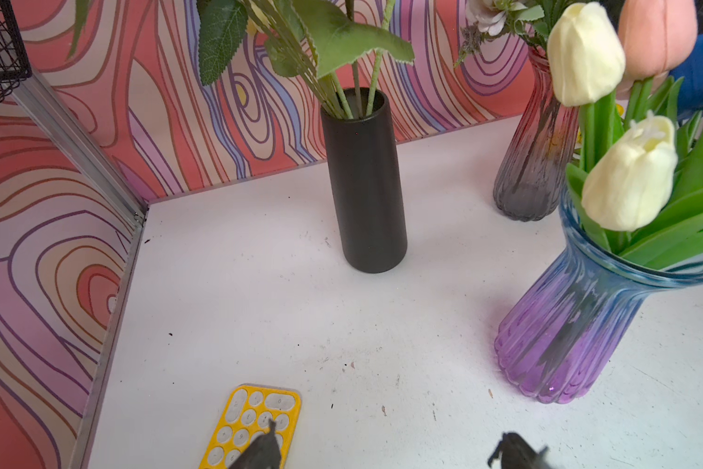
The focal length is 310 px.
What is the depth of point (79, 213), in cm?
49.0
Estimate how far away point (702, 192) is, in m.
0.14
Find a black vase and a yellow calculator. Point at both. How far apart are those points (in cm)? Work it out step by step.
Black vase: at (360, 141), depth ≈ 31.3 cm
Yellow calculator: at (257, 404), depth ≈ 35.9 cm
Difference in the image plane ≈ 29.0 cm
Depth difference = 35.9 - 31.3 = 4.6 cm
Straight-line distance = sqrt(difference in the image plane^2 + depth difference^2) = sqrt(29.0^2 + 4.6^2) = 29.4 cm
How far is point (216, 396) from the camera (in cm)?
37.3
